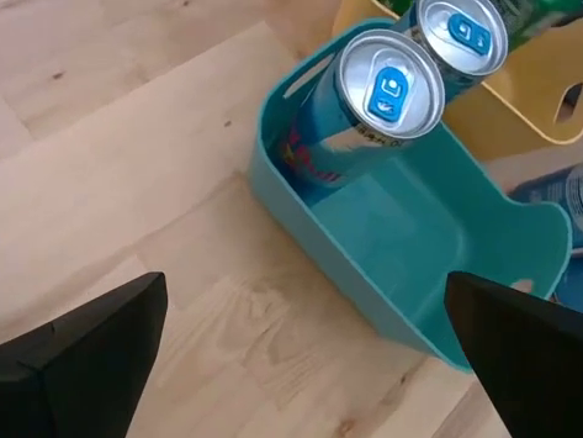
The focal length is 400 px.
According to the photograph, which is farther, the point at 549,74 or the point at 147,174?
the point at 549,74

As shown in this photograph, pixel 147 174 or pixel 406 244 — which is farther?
pixel 406 244

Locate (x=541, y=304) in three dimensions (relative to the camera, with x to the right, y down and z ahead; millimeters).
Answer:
(52, 18, 86)

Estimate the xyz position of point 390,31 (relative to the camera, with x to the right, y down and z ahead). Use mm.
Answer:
(44, -84, 182)

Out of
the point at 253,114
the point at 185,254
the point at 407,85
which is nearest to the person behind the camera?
the point at 407,85

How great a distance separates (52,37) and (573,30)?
0.417m

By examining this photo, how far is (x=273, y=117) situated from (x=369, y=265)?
141mm

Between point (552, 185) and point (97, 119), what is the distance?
361 millimetres

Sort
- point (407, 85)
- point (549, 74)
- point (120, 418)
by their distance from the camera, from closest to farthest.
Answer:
point (120, 418) < point (407, 85) < point (549, 74)

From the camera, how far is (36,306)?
229mm

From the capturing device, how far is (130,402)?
0.303 feet

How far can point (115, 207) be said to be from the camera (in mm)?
256

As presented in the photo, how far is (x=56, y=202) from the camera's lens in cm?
24.4

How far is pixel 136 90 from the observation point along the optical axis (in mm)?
277

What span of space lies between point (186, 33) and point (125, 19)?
0.045m

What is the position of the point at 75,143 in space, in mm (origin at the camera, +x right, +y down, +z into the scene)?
(-143, -50, 256)

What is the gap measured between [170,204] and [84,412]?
8.23 inches

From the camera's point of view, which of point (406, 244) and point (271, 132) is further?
point (406, 244)

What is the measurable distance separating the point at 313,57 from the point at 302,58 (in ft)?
0.339

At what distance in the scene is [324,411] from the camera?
27.6 centimetres

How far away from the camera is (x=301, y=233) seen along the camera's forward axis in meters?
0.245

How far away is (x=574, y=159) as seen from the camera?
0.418 metres

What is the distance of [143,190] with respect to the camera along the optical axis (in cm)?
26.5
